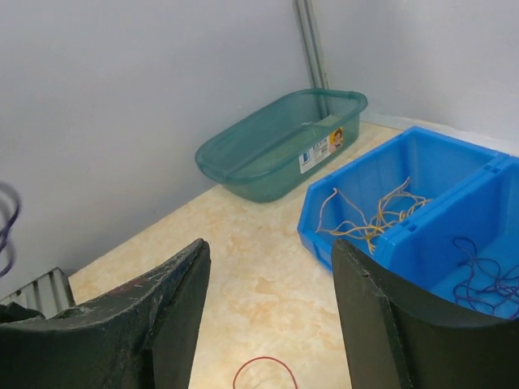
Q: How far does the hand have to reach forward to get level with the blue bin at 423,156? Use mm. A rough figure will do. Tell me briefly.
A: About 309 mm.
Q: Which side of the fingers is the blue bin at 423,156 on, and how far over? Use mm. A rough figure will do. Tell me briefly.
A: 220 mm to the right or so.
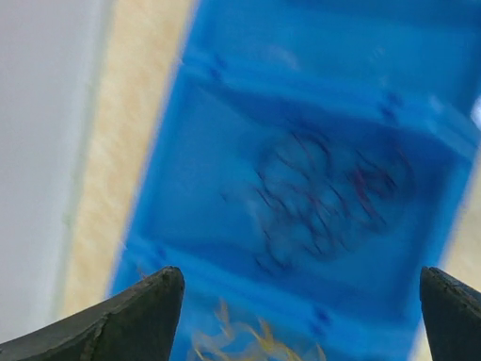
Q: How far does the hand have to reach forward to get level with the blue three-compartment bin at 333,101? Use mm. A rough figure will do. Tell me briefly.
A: About 163 mm.
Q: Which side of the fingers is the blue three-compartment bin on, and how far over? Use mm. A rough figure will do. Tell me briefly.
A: 22 mm to the right or so.
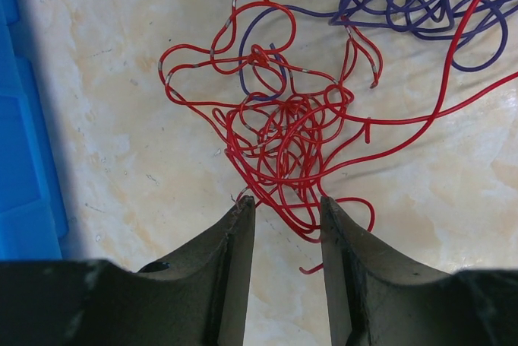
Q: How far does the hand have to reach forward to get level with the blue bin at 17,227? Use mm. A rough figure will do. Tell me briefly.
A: About 13 mm.
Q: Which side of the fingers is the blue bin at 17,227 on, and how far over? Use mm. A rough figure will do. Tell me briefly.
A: 160 mm to the left or so.
